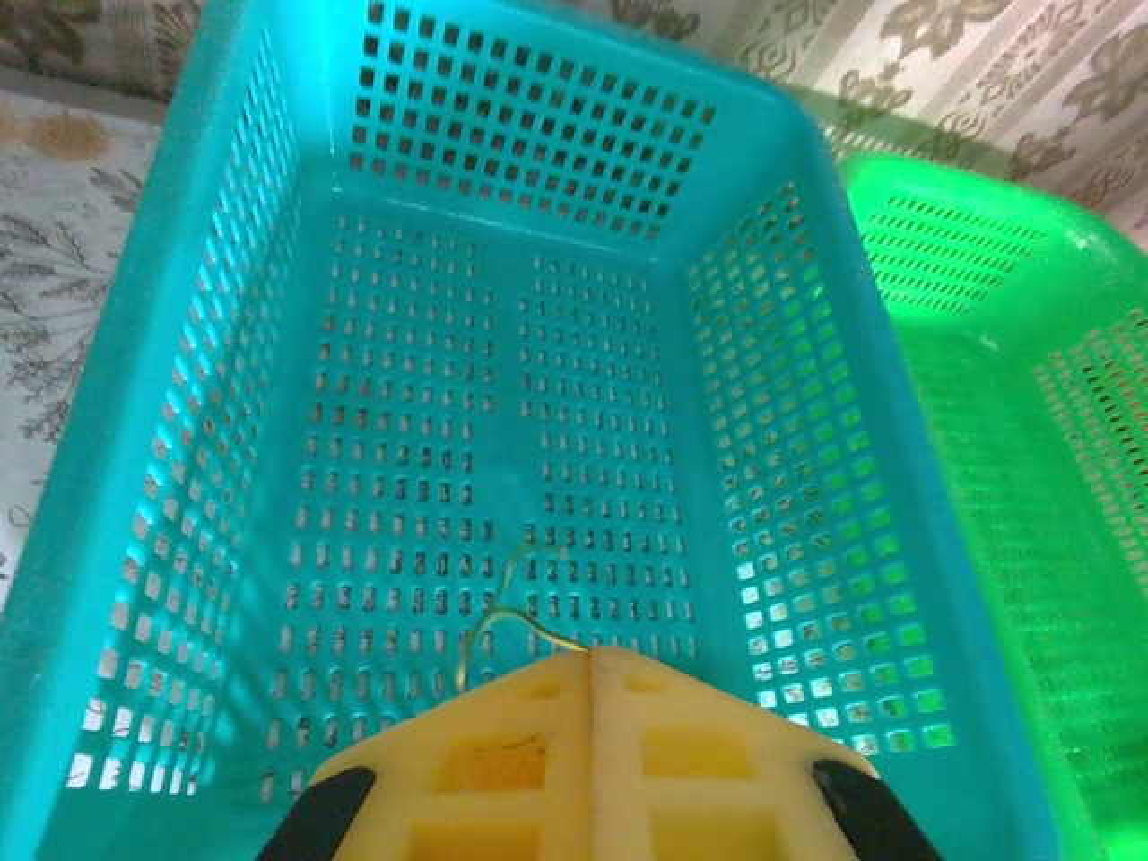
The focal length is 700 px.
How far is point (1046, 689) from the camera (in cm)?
35.7
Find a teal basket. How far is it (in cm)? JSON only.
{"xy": [488, 278], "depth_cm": 35.0}
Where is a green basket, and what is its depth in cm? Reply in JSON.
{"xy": [1014, 295], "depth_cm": 46.3}
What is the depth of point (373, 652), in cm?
24.9
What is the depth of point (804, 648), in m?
0.270
